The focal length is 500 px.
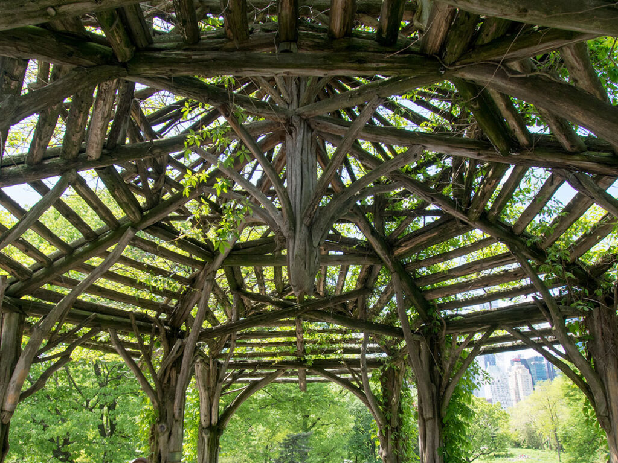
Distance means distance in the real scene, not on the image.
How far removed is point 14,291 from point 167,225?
165 cm

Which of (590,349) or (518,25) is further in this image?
(590,349)

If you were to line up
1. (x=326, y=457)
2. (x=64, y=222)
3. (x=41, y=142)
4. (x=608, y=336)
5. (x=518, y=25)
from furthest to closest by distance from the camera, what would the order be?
1. (x=326, y=457)
2. (x=64, y=222)
3. (x=608, y=336)
4. (x=41, y=142)
5. (x=518, y=25)

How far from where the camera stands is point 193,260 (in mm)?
6051

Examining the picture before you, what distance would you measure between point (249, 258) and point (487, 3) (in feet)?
14.1

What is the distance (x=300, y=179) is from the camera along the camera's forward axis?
11.8ft

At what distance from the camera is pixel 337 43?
2.79 m

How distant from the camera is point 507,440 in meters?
28.9

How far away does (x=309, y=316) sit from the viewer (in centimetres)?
685

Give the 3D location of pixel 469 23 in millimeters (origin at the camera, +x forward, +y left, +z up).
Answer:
(2426, -769, 1002)

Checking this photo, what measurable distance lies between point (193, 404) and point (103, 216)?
5735 millimetres

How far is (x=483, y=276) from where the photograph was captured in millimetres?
5792

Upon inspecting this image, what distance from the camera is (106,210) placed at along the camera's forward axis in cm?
460

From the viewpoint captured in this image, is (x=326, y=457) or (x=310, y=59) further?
(x=326, y=457)

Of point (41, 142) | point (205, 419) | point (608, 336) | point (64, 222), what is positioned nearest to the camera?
point (41, 142)

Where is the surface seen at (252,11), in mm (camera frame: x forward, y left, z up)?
(3696, 422, 1635)

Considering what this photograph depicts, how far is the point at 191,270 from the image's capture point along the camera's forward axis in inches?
264

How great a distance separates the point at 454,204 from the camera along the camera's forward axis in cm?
462

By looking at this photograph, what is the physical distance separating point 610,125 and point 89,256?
4375 mm

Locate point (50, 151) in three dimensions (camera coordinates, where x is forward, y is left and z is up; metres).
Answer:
(3.73, 1.96, 0.61)

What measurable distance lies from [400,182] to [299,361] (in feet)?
18.7

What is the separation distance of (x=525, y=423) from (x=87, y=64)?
131ft

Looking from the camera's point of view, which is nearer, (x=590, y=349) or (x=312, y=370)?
(x=590, y=349)
